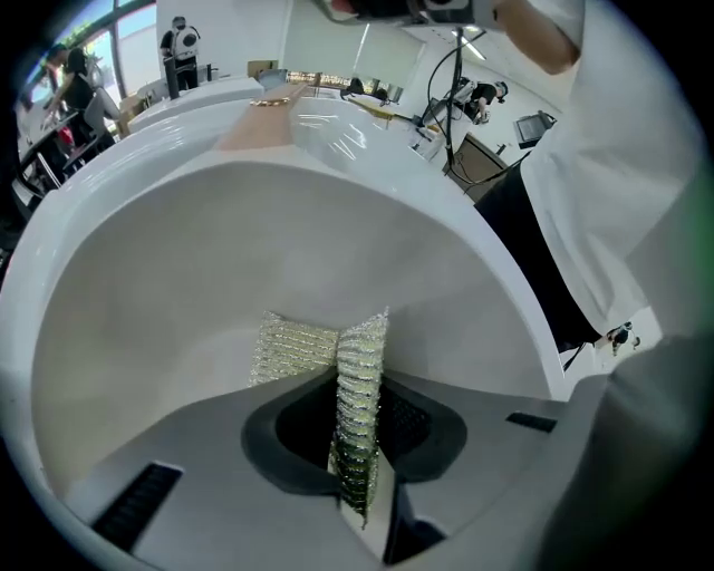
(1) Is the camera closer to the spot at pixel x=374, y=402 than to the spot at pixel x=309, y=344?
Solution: Yes.
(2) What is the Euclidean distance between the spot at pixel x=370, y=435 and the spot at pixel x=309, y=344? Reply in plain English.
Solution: The spot at pixel x=309, y=344 lies at a distance from the spot at pixel x=370, y=435 of about 0.07 m.
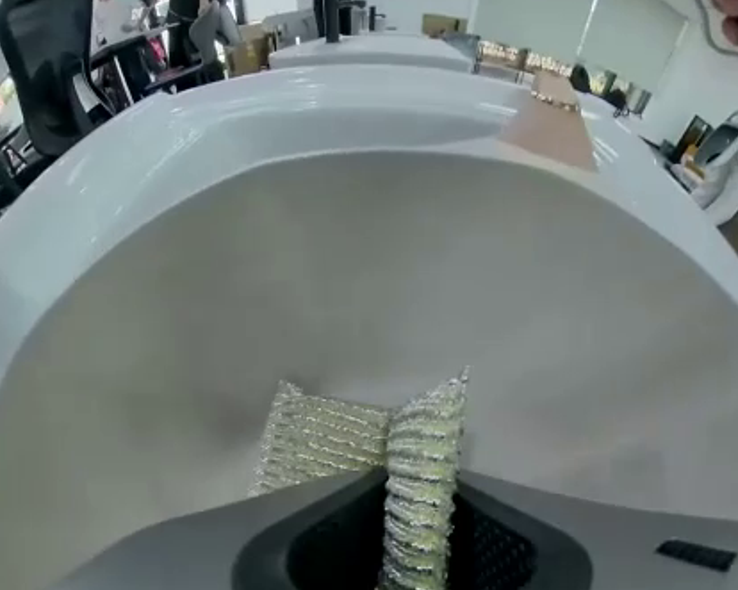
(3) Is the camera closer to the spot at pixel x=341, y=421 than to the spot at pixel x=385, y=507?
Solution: No.
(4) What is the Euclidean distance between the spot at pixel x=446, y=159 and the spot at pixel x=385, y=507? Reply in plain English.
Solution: The spot at pixel x=385, y=507 lies at a distance from the spot at pixel x=446, y=159 of about 0.14 m.
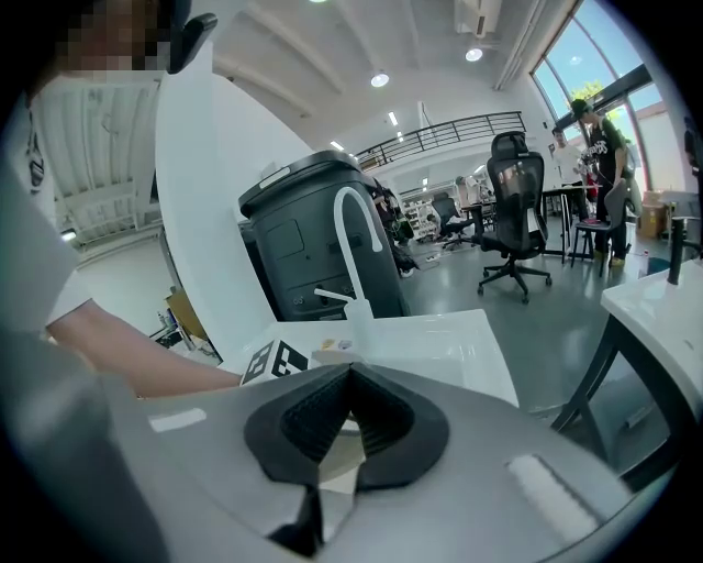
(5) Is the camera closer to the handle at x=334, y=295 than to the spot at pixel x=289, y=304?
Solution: Yes.
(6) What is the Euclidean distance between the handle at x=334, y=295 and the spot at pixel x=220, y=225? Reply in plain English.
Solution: The spot at pixel x=220, y=225 lies at a distance from the handle at x=334, y=295 of about 0.54 m.
